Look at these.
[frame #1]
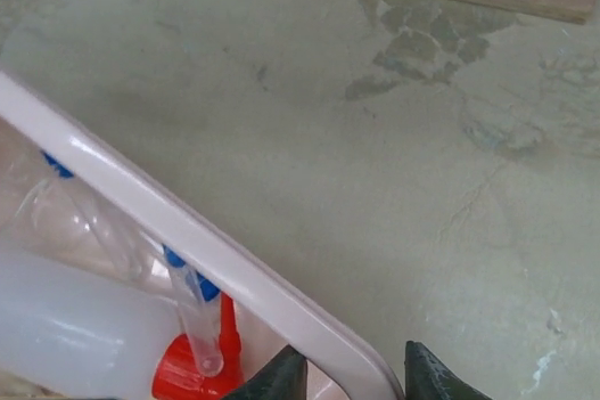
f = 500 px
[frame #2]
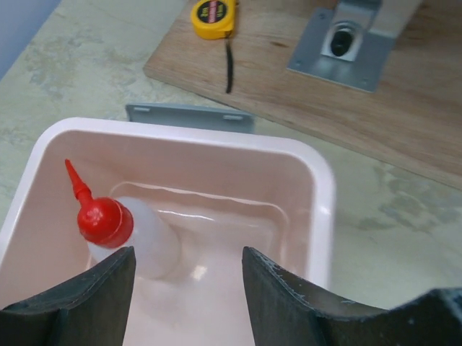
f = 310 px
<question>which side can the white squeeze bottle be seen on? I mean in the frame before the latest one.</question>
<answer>left</answer>
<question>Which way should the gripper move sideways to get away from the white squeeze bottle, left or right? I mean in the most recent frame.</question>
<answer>right</answer>
